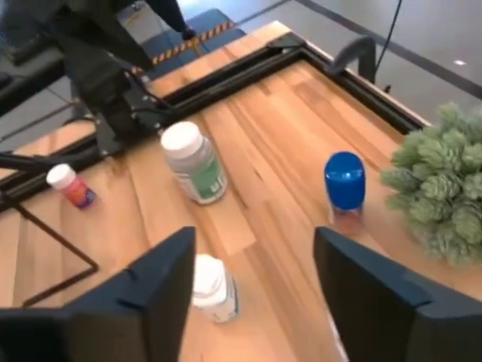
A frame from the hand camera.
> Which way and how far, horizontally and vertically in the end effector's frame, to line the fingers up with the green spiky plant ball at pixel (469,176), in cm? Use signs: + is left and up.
-18.4, -3.0
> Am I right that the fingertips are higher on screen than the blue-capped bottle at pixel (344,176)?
no
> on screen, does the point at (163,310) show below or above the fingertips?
below
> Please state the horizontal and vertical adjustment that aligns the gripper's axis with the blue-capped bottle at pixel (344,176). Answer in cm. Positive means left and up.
-10.8, -5.3
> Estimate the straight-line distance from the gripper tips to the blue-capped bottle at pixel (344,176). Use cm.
24.6
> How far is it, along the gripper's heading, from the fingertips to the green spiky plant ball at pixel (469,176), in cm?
15.0
